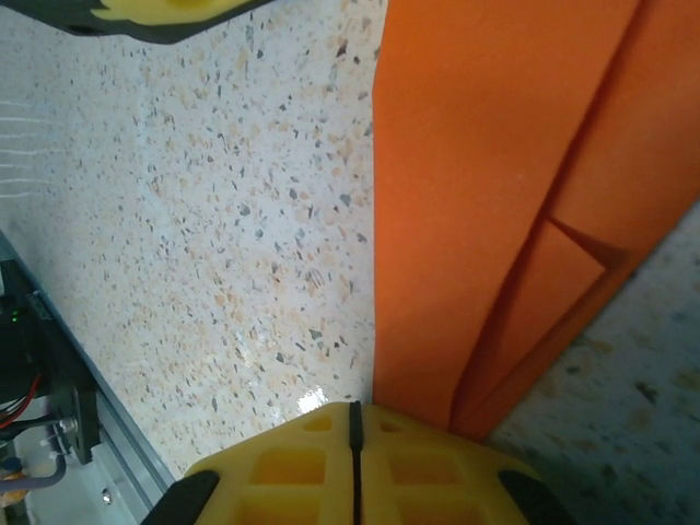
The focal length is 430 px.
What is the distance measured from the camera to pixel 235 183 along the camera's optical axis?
0.113 meters

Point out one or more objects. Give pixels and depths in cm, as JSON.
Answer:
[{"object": "paper", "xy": [481, 196], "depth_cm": 6.4}]

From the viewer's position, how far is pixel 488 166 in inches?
2.44

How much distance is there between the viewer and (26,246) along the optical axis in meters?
0.323

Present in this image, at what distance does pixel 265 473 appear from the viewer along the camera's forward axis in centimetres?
6.8

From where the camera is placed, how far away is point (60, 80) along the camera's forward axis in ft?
0.647

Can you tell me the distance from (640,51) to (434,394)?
5.8 centimetres

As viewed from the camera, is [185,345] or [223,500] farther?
[185,345]

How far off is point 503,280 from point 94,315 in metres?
0.232

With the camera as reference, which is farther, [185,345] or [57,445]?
[57,445]

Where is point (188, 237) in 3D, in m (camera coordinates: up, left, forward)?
(0.009, 0.052, 0.137)

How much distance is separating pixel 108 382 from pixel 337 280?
0.202m

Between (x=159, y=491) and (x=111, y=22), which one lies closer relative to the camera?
(x=111, y=22)

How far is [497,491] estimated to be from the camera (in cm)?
5.7

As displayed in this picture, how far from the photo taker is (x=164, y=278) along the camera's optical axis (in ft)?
0.511

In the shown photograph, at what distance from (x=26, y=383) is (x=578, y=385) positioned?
35.0 centimetres

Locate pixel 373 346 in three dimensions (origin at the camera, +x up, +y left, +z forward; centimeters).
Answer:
(-1.6, -0.5, 8.9)

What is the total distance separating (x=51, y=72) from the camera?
204 millimetres
